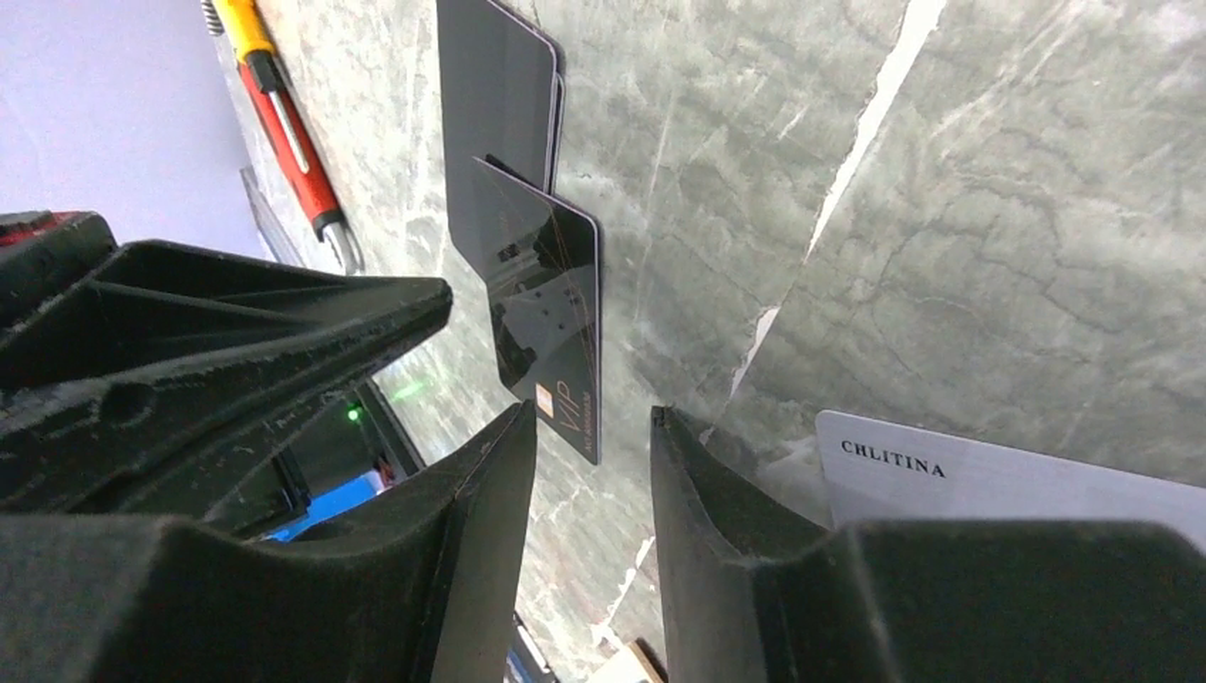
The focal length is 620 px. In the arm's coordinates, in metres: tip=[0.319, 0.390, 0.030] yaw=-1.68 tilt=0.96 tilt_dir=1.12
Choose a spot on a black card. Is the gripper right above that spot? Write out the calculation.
Black card: at (538, 241)
Where the gripper would land: (640, 392)
Offset right in the image ≈ -0.040 m
Offset up in the image ≈ 0.028 m
Image right, in the arm's axes = (cos(yaw), sin(yaw)) = (cos(-1.68), sin(-1.68)) = (-0.109, -0.994)
Image up, in the arm's axes = (-sin(yaw), cos(yaw)) = (0.994, -0.109)
Move = offset right × image right + offset up × image up = -0.040 × (-0.109, -0.994) + 0.028 × (0.994, -0.109) = (0.032, 0.037) m
New position = tip + move = (0.319, 0.390) + (0.032, 0.037) = (0.351, 0.427) m
Distance to move = √(0.032² + 0.037²) = 0.049 m
Lined up (within 0.02 m)? 0.049 ≥ 0.02, so no
